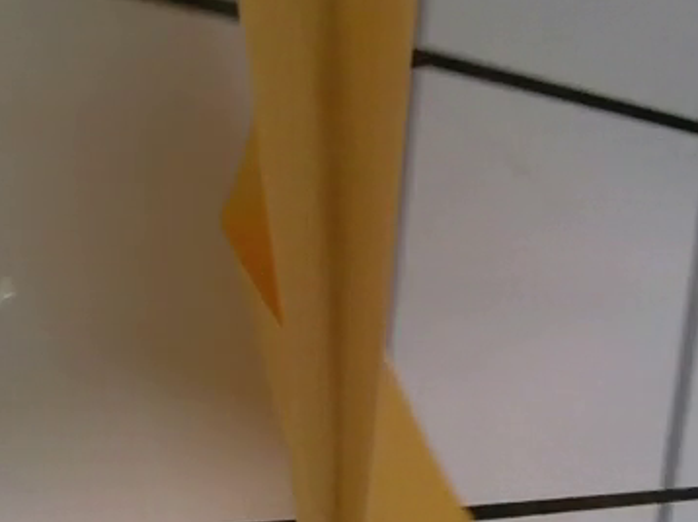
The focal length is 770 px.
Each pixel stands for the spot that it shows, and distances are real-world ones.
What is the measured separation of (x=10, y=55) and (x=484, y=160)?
3.87 inches

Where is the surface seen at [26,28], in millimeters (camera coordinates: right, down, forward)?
(-53, -38, 129)

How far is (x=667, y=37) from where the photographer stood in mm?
202

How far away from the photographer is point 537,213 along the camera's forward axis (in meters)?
0.18

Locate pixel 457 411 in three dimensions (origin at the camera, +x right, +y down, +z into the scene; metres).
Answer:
(0.025, 0.035, 0.175)

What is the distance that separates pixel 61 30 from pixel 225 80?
29 mm

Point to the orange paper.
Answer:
(328, 164)

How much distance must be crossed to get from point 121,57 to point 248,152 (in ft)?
0.09

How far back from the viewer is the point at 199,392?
0.476ft

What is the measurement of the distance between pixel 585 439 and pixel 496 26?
0.10 meters

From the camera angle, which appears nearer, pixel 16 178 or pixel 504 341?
pixel 16 178

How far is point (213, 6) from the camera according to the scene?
144 millimetres

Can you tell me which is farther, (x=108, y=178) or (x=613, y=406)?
(x=613, y=406)

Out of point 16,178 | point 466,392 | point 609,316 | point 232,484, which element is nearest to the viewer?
point 16,178

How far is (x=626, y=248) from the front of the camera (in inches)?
7.83

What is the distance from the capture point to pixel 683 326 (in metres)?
0.21

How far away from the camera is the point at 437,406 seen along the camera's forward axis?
0.17 meters

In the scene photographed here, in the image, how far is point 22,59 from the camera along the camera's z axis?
0.13 metres
